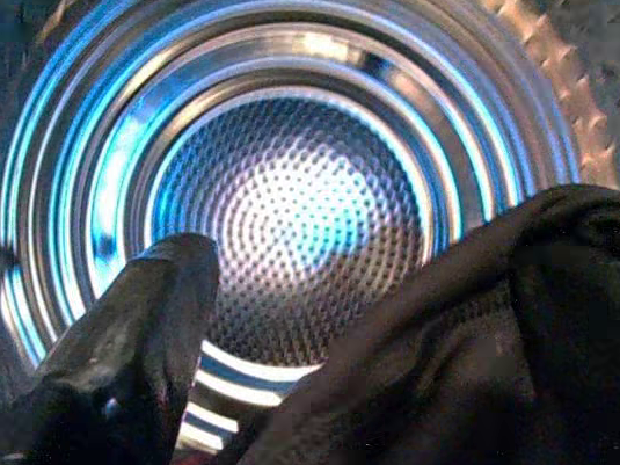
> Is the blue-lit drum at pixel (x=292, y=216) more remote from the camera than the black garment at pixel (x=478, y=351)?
yes
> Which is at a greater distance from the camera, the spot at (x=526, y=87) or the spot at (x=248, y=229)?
the spot at (x=248, y=229)
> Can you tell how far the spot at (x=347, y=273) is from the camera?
0.495 m
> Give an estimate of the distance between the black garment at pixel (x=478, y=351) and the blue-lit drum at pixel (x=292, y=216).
0.411 m
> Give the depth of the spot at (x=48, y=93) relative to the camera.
0.446 m
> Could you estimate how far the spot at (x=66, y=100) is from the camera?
0.452 m
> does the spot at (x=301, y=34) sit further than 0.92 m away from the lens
no
